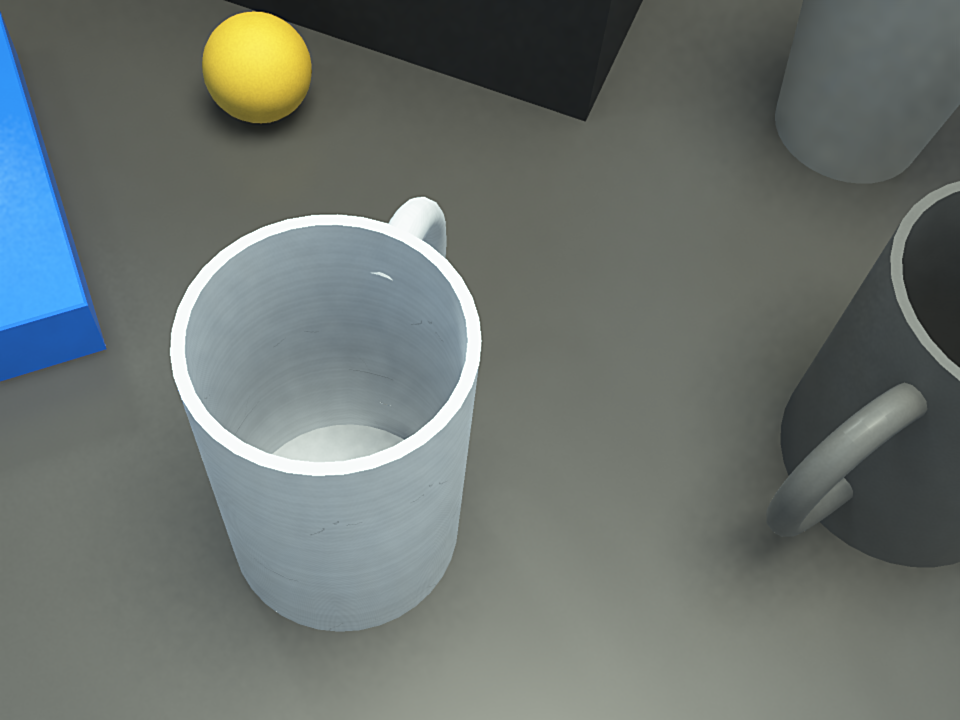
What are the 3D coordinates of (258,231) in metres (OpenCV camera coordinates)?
(-0.052, -0.030, 0.258)

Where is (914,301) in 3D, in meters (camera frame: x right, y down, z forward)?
(0.138, -0.019, 0.346)

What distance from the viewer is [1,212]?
35.3 cm

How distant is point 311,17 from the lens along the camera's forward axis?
0.439 metres

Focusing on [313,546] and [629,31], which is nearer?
[313,546]

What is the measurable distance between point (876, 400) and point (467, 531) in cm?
12.8

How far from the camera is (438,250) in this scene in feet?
1.028

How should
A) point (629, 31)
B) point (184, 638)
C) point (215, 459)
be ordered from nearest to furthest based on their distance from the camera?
point (215, 459) < point (184, 638) < point (629, 31)

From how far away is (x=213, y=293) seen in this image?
0.255 meters

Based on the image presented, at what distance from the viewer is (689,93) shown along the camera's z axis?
0.440 meters

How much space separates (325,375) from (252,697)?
0.093 metres

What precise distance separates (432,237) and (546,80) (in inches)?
5.59

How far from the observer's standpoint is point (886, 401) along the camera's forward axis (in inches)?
10.77

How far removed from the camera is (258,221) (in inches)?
15.45

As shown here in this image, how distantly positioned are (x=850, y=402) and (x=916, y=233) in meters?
0.051

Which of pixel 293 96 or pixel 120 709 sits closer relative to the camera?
pixel 120 709

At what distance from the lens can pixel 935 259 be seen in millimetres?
327
